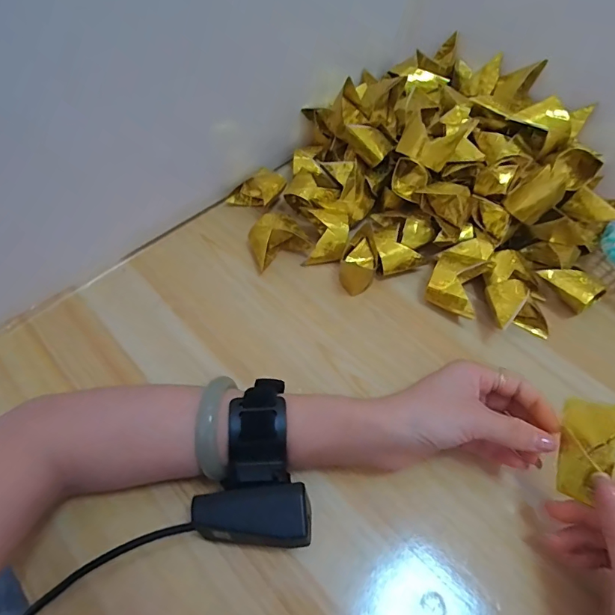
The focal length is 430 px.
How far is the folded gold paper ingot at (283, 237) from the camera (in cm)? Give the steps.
Opposite edges: (251, 253), (304, 230)
Real size ≈ 5.6 cm
Size in pixels = sqrt((304 - 251)^2 + (253 - 230)^2) = 58 px
Depth = focal length * real size / size in pixels = 430 * 5.6 / 58 = 41.5 cm
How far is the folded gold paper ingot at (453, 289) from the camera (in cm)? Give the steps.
Opposite edges: (463, 255), (447, 312)
Real size ≈ 5.4 cm
Size in pixels = sqrt((463 - 447)^2 + (312 - 255)^2) = 59 px
Depth = focal length * real size / size in pixels = 430 * 5.4 / 59 = 39.4 cm
